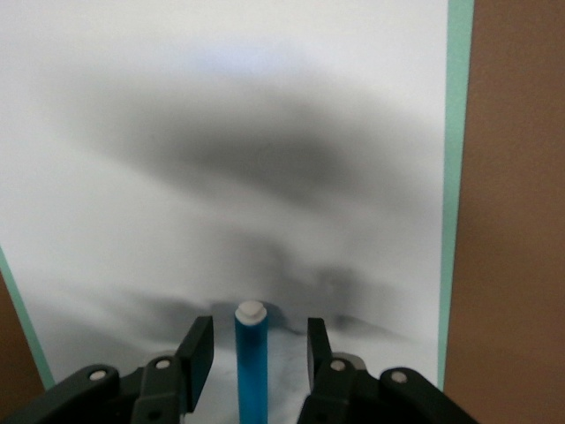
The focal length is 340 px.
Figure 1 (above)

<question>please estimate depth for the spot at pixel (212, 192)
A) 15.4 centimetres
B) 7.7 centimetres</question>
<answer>A)</answer>
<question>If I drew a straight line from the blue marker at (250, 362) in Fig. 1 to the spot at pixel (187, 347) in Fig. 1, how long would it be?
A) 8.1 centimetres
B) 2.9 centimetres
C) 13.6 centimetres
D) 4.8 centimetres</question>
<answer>D)</answer>
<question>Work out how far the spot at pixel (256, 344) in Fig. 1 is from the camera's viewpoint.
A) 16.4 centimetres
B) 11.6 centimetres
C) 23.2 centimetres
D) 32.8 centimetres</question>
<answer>A)</answer>
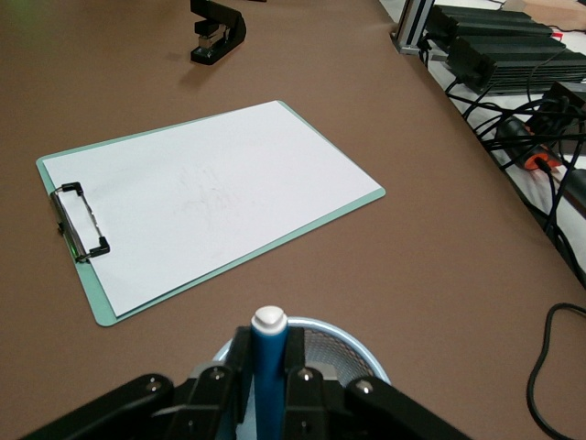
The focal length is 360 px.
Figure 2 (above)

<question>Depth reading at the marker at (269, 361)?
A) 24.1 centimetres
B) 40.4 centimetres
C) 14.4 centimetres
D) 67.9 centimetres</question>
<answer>C)</answer>
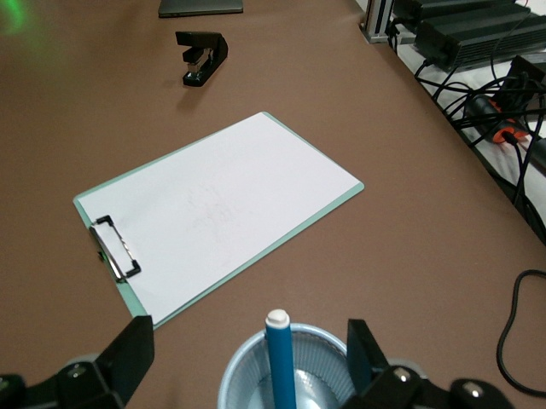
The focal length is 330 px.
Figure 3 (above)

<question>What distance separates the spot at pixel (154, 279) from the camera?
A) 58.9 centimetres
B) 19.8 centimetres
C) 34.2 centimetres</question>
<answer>C)</answer>
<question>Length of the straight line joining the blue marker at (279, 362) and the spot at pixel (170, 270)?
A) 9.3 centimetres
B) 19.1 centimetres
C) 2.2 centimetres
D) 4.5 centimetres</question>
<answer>B)</answer>
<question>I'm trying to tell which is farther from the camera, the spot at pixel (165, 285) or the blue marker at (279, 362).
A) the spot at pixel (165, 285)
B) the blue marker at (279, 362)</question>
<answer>A)</answer>
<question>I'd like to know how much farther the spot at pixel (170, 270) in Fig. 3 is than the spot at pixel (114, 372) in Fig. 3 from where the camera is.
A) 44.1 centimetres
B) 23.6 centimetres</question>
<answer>B)</answer>
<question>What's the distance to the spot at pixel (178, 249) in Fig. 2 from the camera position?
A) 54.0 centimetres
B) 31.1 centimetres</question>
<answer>B)</answer>
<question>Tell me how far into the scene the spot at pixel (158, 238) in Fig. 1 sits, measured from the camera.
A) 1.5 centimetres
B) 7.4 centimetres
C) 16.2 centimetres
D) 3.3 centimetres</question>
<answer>C)</answer>
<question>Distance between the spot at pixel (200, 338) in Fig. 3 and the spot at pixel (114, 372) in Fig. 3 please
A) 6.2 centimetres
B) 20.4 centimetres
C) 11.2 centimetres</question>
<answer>B)</answer>
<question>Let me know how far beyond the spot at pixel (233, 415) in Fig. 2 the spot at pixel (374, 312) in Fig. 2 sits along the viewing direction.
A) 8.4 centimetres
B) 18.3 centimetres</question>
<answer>B)</answer>
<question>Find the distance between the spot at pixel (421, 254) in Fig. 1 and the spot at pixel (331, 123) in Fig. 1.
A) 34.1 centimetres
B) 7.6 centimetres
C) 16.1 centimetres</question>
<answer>B)</answer>
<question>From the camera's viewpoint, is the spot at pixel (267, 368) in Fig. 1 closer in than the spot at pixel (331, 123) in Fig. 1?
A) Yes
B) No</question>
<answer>B)</answer>
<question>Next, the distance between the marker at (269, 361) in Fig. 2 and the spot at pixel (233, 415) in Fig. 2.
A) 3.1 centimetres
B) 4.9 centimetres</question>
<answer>A)</answer>
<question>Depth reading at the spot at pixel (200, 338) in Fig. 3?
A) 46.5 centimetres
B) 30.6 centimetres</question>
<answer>B)</answer>
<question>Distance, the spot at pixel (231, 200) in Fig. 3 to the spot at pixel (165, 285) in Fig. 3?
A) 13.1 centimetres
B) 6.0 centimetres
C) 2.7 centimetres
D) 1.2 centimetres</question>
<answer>A)</answer>
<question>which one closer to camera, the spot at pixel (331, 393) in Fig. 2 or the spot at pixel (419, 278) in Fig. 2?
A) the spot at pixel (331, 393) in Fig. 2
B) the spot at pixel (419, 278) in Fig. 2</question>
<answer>A)</answer>
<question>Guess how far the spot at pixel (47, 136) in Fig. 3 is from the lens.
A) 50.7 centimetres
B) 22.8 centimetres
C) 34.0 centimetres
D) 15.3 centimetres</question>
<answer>A)</answer>
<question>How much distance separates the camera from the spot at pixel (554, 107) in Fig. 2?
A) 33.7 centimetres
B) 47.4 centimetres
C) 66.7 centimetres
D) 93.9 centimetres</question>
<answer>B)</answer>
